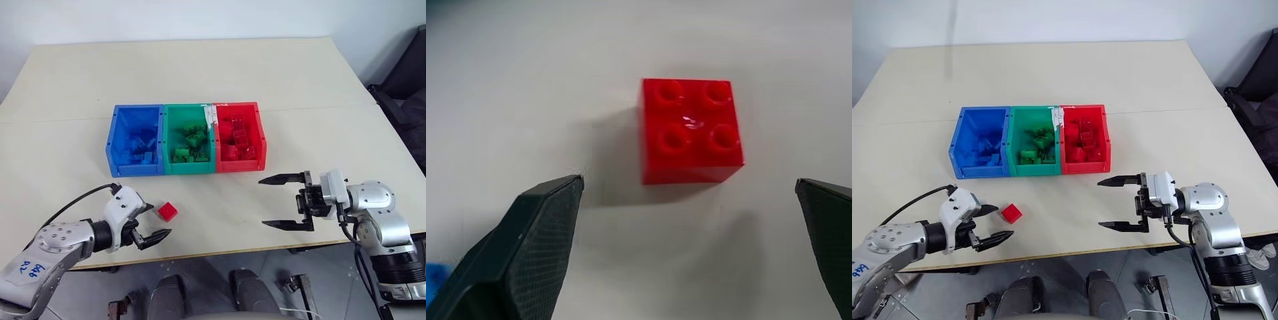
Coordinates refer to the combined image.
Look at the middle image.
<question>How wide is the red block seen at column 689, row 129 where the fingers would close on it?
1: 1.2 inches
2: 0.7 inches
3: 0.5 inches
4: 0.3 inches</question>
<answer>1</answer>
